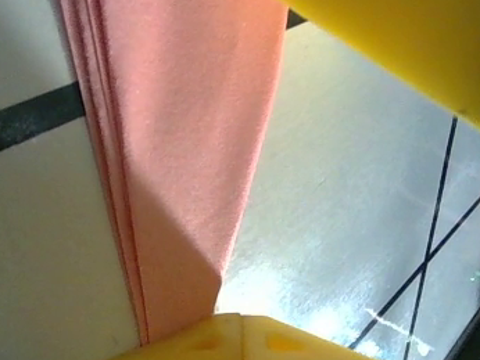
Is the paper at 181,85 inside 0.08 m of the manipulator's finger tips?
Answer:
Yes.
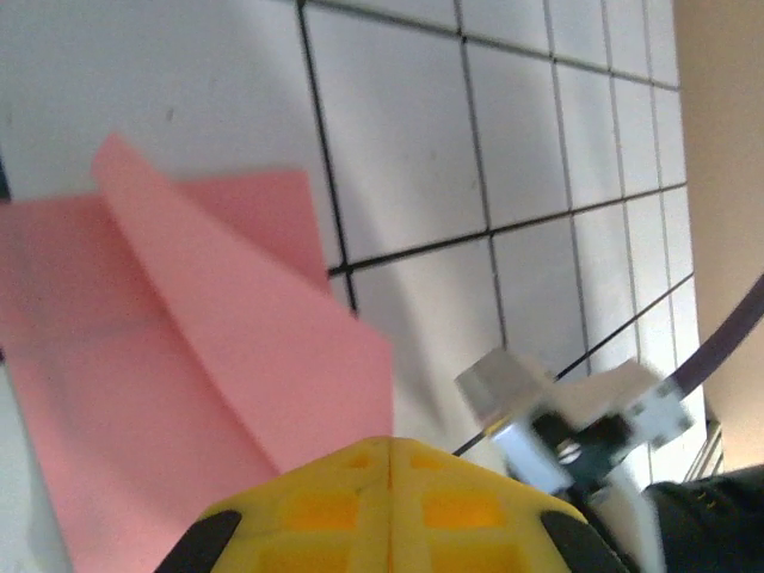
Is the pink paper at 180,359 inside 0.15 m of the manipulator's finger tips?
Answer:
Yes.
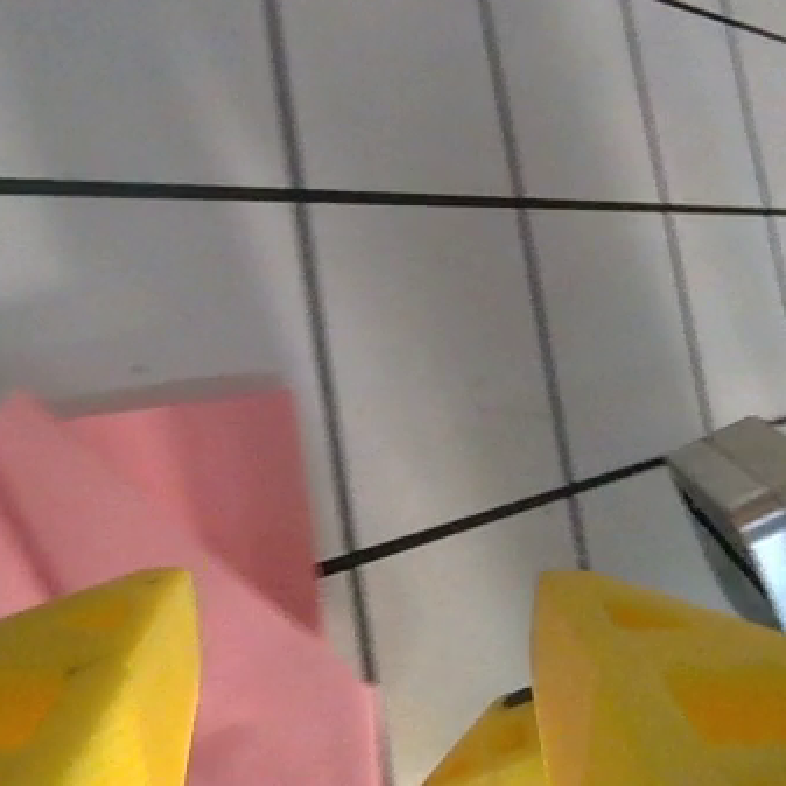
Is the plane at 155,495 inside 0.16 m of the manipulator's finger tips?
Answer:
Yes.
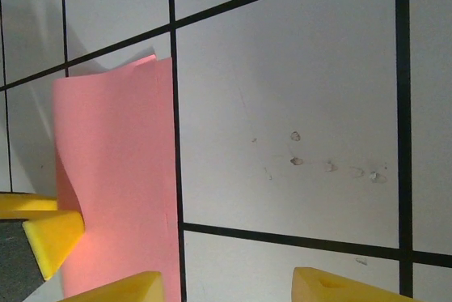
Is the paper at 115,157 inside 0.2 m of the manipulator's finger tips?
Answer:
Yes.
